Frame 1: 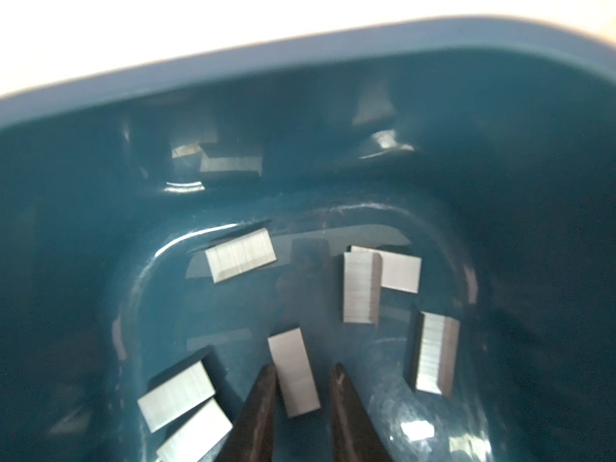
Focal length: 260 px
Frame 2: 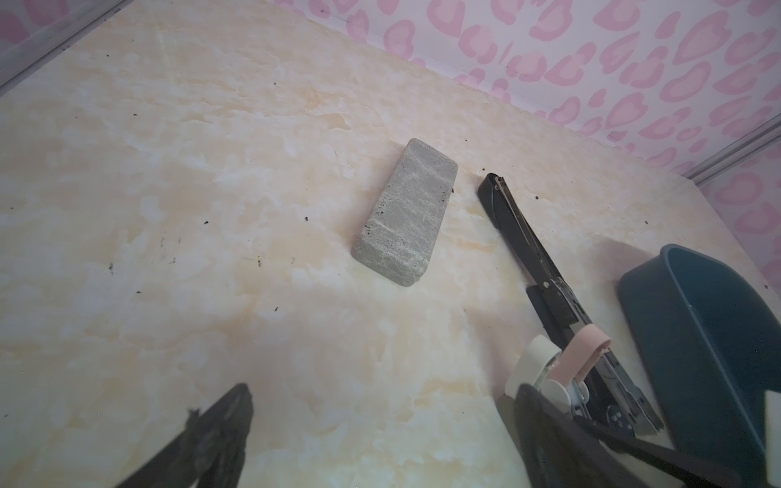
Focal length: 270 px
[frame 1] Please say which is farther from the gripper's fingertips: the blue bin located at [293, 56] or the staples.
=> the blue bin
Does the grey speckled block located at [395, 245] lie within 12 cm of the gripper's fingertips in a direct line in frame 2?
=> no
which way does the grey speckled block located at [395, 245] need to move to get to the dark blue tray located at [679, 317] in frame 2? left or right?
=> right
